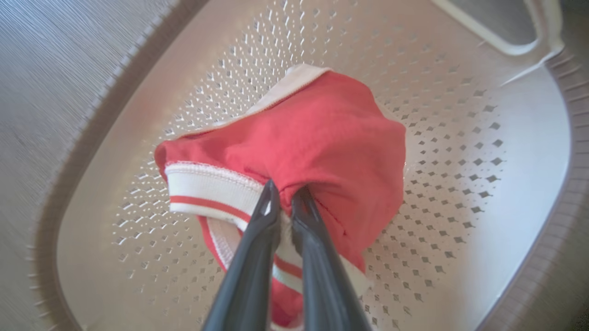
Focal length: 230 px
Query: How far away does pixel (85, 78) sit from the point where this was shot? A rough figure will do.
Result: 11in
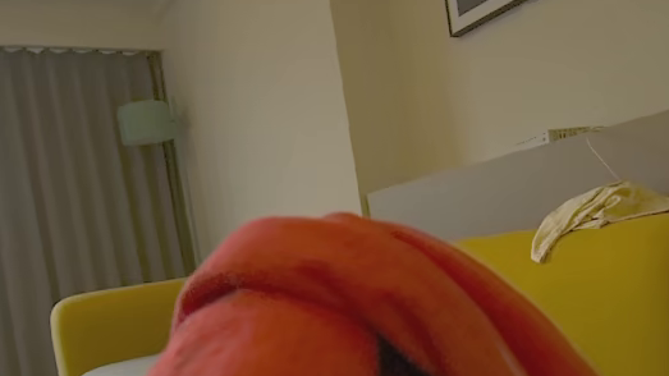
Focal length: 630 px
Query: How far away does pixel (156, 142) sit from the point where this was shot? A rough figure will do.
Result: 141in
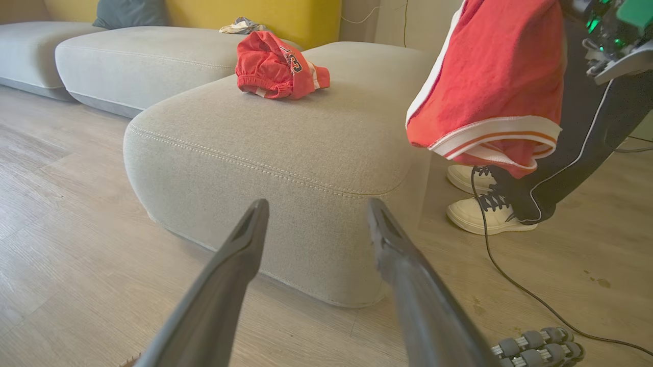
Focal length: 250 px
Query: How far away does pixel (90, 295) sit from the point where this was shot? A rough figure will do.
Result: 21in
